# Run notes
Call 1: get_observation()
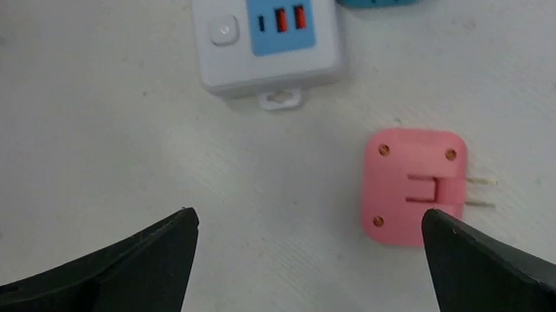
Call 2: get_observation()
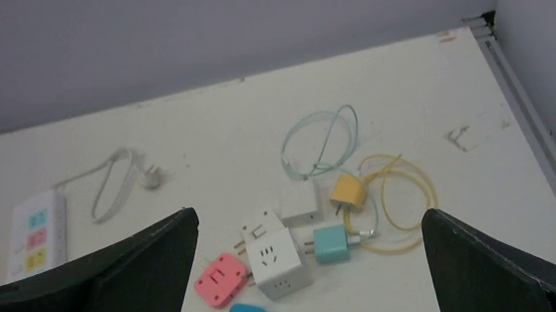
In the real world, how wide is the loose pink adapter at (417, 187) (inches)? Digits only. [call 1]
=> 2.2
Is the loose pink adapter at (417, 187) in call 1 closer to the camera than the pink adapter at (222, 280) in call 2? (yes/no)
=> yes
